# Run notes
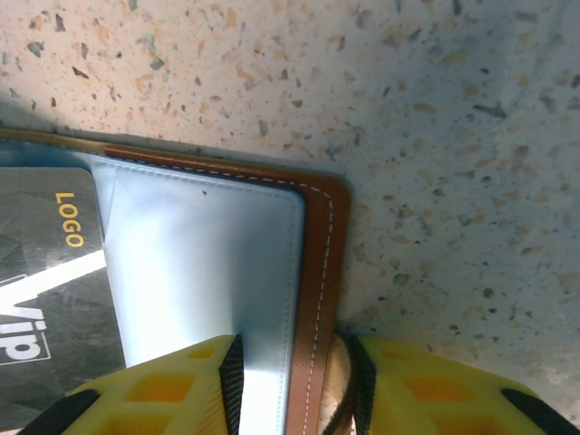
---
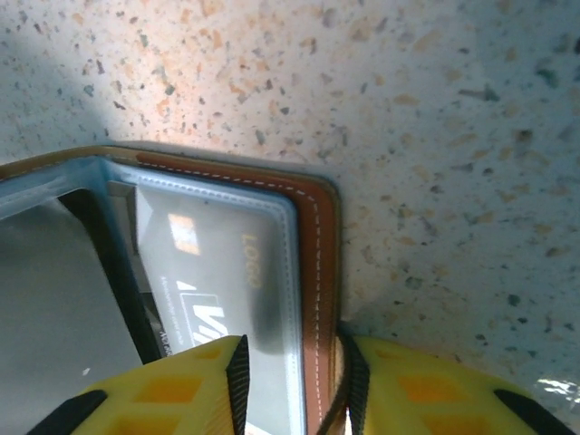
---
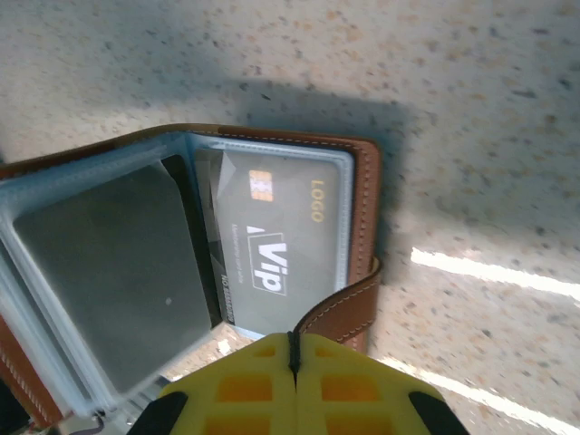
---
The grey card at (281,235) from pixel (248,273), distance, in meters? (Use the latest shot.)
About 0.028 meters
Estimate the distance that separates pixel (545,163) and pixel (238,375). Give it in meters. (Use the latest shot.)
About 0.093 meters
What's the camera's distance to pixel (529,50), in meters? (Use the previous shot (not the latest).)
About 0.048 meters
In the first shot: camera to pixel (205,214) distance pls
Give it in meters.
About 0.082 meters
